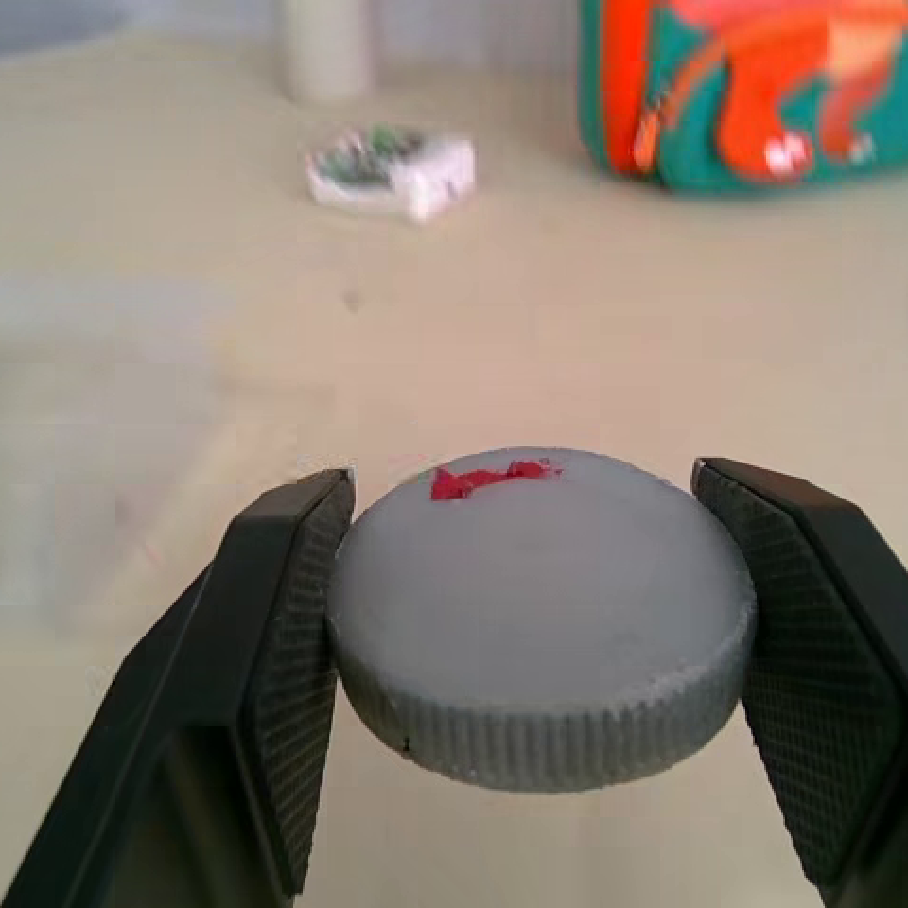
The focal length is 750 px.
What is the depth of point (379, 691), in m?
0.070
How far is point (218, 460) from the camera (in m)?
0.231
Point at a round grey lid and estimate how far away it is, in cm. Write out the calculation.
Location: (541, 611)
Endpoints: (330, 620), (755, 620)
Apparent size = 755 - 330 = 425 px
Physical size ≈ 4.4 cm
Distance = focal length × physical size / apparent size = 750 × 4.4 / 425 = 7.8 cm
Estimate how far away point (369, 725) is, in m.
0.073
